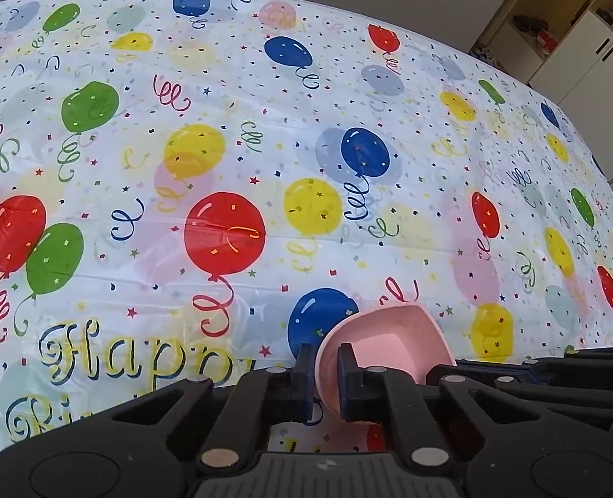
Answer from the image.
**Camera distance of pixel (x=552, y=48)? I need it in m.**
~1.766 meters

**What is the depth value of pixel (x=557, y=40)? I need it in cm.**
~175.1 centimeters

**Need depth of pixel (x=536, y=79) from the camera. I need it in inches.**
~76.8 inches

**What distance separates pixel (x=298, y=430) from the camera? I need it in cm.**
~15.2 centimeters

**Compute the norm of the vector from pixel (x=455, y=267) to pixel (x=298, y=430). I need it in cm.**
~14.4 centimeters

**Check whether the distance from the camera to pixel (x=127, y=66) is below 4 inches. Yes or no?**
no

